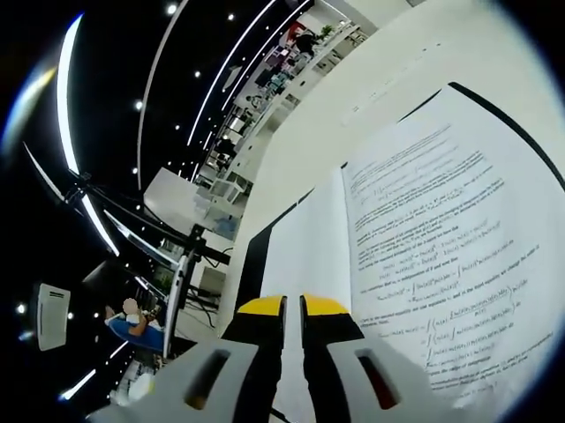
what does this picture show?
it shows a tilted view of a gripper over an open document on a light table, in a large room that looks like an office or lab.
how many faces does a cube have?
six faces
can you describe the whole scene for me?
a gripper with yellow-tipped fingers is held over an open set of papers on a pale tabletop, with one page blank and the other covered in text and equations. behind it is a big room with a dark ceiling, bright strip lights and cluttered desks. the view is tilted and has dark, rounded corners.
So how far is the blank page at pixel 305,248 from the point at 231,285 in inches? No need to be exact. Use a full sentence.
The blank page at pixel 305,248 and the point at 231,285 sit about 11 inches from each other.
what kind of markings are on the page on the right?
it has lines of black printed text mixed with math equations.
